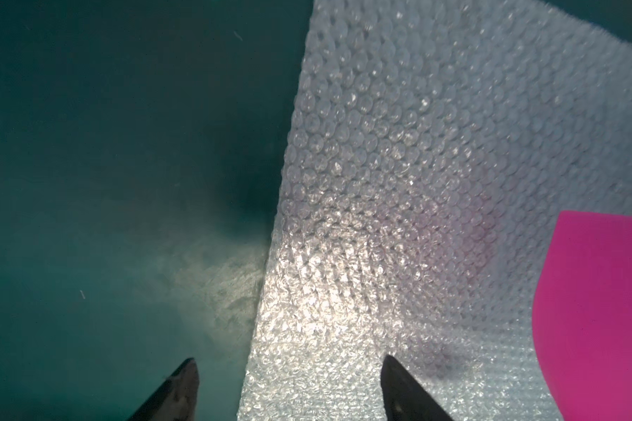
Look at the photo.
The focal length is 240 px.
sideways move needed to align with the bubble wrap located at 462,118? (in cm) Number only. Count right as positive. 10.3
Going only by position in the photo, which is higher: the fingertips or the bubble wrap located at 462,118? the bubble wrap located at 462,118
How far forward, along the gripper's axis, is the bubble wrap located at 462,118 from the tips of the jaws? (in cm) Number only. 8.9
